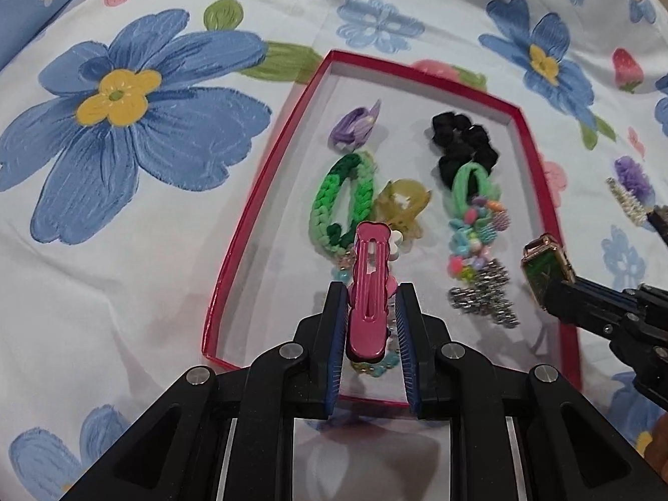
- Is the pink hair clip located at 370,286 nearer the camera than the rhinestone clip located at 626,200, or is it the reverse? Reply in plain English.
- Depth-wise, of the pink hair clip located at 370,286 and the rhinestone clip located at 626,200, the nearer is the pink hair clip.
- Estimate the distance between the camera and the black scrunchie located at 465,145. Roughly is fine. Reply in plain English.
- In this image, the depth of the black scrunchie located at 465,145 is roughly 24 cm.
- Estimate the distance that separates the purple bow located at 355,125 and the red-rimmed shallow box located at 265,180. Roughly is fine. Reply in plain English.
- A string stretched from the purple bow located at 355,125 to the red-rimmed shallow box located at 265,180 would measure 9 cm.
- Which is closer to where the photo was taken from, the purple flower clip located at 633,175 or the gold watch located at 545,261? Reply in plain English.
- Comparing the purple flower clip located at 633,175 with the gold watch located at 545,261, the nearer to the camera is the gold watch.
- Could you check which is nearer to the camera, the red-rimmed shallow box located at 265,180 or the purple bow located at 355,125? Reply in plain English.
- Of the red-rimmed shallow box located at 265,180 and the purple bow located at 355,125, the lower depth value goes to the red-rimmed shallow box.
